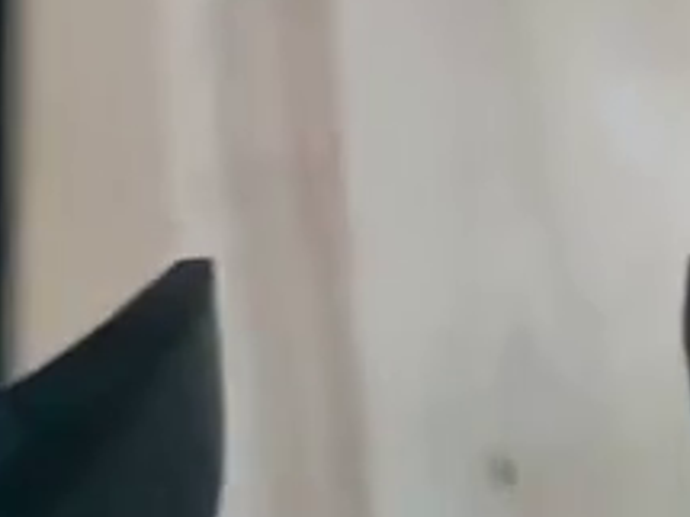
<question>How far is pixel (662, 460) from pixel (630, 322)?
Options: 1.1 inches | 1.9 inches | 0.7 inches | 3.1 inches</question>
<answer>1.1 inches</answer>
<question>Measure how far pixel (11, 104) and pixel (450, 277) are from each other.
Options: 17.2 inches | 5.1 inches | 9.4 inches</question>
<answer>5.1 inches</answer>
<question>How much is the distance from pixel (569, 27) to pixel (547, 329)?
Options: 1.2 inches | 12.6 inches | 5.8 inches | 2.7 inches</question>
<answer>2.7 inches</answer>
